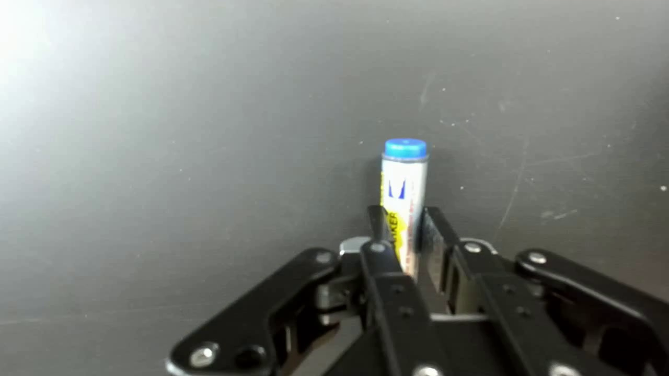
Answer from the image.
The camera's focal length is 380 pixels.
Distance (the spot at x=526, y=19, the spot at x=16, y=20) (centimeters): 24.3
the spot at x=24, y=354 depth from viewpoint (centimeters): 22.1
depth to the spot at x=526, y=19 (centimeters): 17.8
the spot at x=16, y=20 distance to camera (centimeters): 18.6
